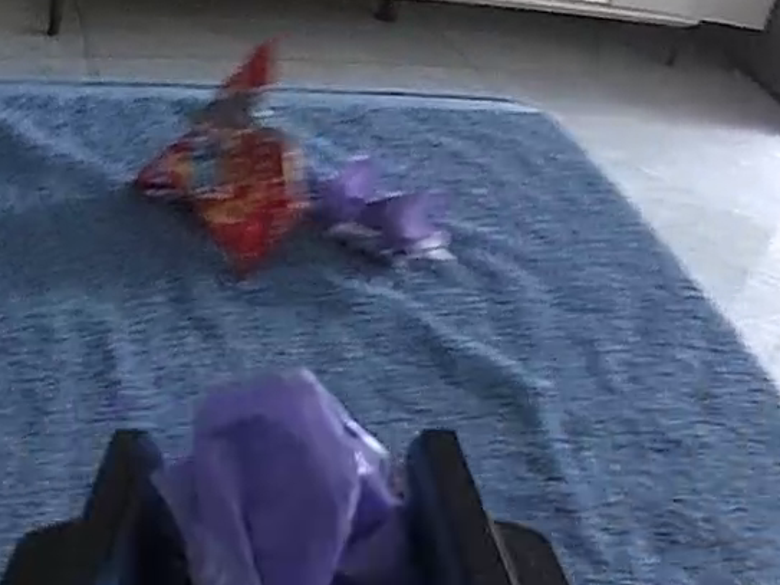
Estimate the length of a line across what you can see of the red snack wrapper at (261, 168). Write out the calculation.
True size: about 6.5 cm
Edges: (201, 112), (305, 209)
Size in pixels = sqrt((305 - 201)^2 + (209 - 112)^2) = 142 px
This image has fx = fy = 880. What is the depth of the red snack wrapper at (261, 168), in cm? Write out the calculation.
Depth = focal length * true size / size in pixels = 880 * 6.5 / 142 = 40.3 cm
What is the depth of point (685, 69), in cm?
209.3
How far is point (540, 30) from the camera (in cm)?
204.6
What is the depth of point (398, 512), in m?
0.101
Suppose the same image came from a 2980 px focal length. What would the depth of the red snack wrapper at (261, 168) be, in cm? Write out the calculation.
Depth = focal length * true size / size in pixels = 2980 * 6.5 / 142 = 136.4 cm
